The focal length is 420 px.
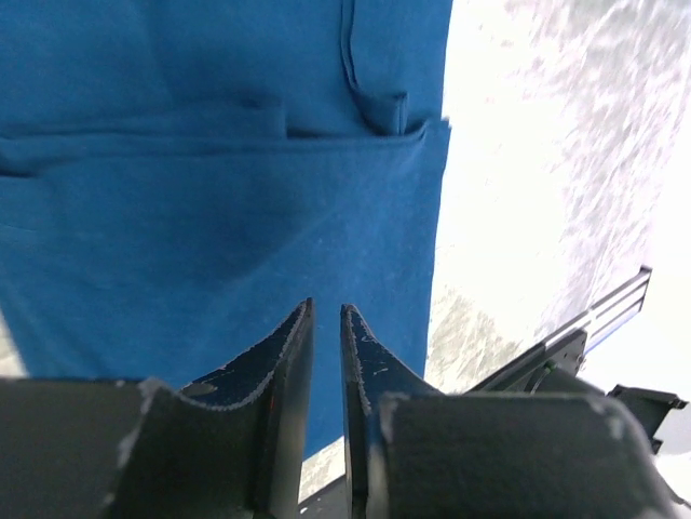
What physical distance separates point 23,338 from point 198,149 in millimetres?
99

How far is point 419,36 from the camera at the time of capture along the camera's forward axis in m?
0.219

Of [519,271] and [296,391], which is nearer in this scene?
[296,391]

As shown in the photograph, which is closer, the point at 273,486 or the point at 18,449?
the point at 18,449

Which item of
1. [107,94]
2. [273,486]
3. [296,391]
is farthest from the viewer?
[107,94]

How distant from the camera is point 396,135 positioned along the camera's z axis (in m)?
0.209

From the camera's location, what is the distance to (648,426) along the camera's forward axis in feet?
1.178

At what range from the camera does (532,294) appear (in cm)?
41.3

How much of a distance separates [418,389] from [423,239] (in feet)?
0.630

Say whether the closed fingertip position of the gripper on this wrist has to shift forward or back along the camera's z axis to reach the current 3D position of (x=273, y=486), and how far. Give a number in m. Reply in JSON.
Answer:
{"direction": "back", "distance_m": 0.075}

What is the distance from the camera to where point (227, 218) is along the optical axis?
178mm

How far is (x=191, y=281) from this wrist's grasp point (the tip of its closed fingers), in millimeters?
69

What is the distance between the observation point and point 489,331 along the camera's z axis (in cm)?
38.6

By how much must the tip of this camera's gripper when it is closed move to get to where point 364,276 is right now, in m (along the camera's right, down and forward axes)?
(0.018, -0.010, 0.097)

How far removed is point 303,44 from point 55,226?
12.1 centimetres

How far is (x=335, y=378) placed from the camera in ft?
0.846

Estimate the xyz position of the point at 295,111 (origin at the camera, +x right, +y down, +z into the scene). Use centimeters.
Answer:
(-2.1, -6.5, 18.4)

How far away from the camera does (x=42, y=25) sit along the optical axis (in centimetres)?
13.3

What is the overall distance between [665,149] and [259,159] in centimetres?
53.4

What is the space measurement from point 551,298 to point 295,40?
38.1cm

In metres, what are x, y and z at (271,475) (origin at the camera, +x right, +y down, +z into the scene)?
(-0.012, 0.036, 0.072)

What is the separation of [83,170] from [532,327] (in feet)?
1.383

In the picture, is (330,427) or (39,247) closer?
(39,247)

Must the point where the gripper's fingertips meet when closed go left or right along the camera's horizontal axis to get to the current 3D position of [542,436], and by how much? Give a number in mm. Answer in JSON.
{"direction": "right", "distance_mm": 21}

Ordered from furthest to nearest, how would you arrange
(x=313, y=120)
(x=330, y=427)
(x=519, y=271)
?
(x=519, y=271)
(x=330, y=427)
(x=313, y=120)

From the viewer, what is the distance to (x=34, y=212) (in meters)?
0.146

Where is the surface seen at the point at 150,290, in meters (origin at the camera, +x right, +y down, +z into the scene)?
(-0.081, 0.012, 0.176)
